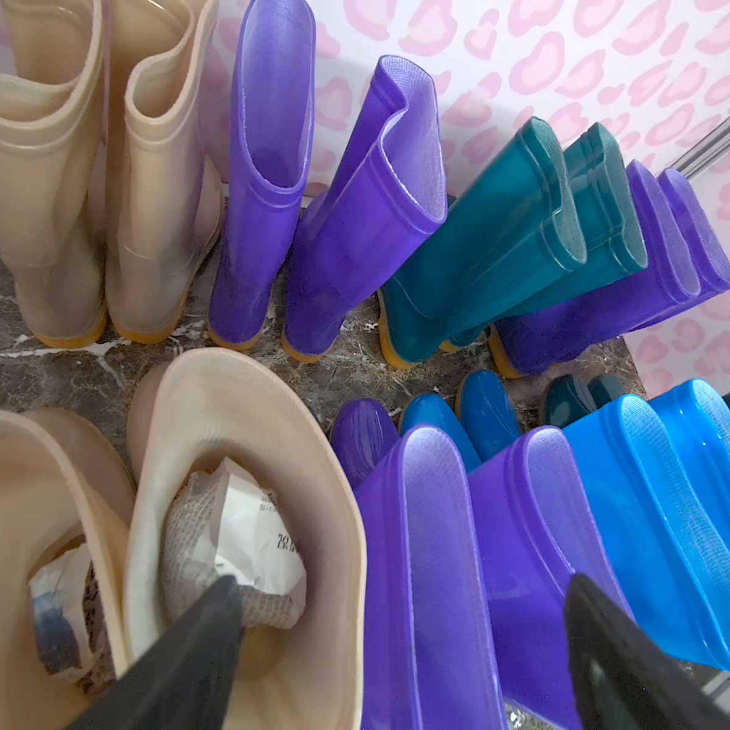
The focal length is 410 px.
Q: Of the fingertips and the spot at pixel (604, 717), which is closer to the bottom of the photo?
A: the spot at pixel (604, 717)
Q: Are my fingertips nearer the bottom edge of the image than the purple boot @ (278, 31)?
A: yes
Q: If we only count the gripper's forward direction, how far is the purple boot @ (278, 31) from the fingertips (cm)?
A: roughly 26.5 centimeters
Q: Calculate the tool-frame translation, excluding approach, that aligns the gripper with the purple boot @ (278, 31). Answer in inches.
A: left by 3.1 inches, up by 5.9 inches
